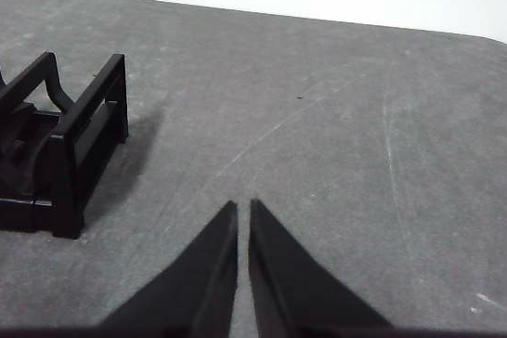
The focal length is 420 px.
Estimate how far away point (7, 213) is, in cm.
26.3
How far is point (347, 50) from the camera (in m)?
0.605
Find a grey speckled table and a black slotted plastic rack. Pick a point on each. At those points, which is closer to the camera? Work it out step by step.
Grey speckled table: pixel (327, 133), depth ~ 40.7 cm
Black slotted plastic rack: pixel (27, 144), depth ~ 32.8 cm
Compare the depths: 32.8 < 40.7
Answer: black slotted plastic rack
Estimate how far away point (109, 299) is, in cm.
23.5
